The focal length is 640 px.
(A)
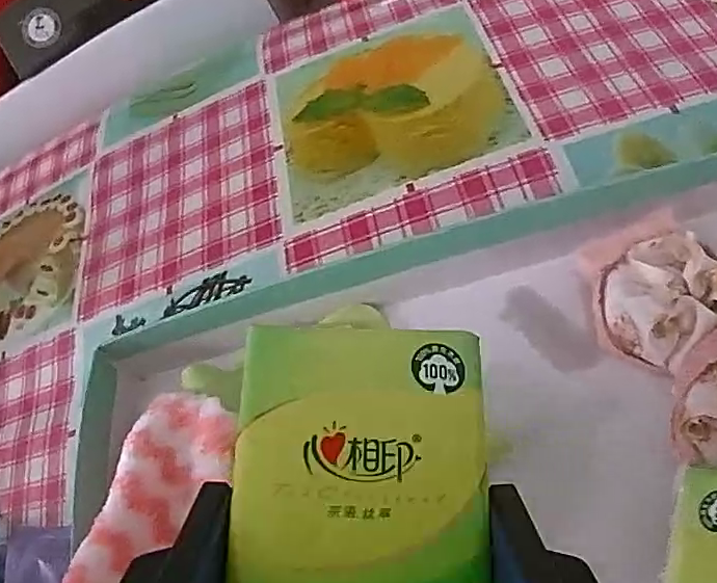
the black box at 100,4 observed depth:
40 centimeters
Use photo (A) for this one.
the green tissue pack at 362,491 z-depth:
10 centimeters
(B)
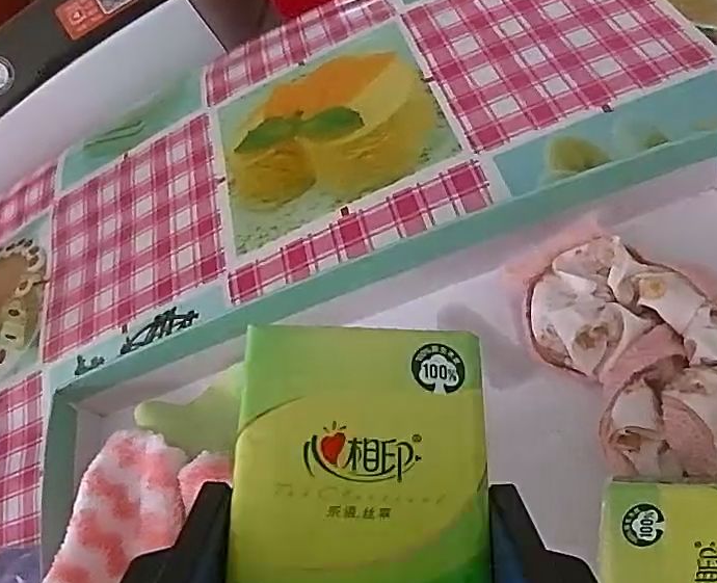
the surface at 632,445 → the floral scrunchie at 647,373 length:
2 centimeters
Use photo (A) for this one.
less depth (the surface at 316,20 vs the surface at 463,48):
the surface at 463,48
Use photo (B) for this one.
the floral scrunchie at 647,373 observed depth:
17 centimeters
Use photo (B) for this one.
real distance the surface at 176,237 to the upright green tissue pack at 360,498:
24 centimeters
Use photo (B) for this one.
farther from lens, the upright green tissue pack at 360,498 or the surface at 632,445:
the surface at 632,445
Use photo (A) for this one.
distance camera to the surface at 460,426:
11 centimeters
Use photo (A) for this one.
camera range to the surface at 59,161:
40 centimeters
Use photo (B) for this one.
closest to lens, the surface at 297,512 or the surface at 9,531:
the surface at 297,512
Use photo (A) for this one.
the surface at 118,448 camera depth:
24 centimeters
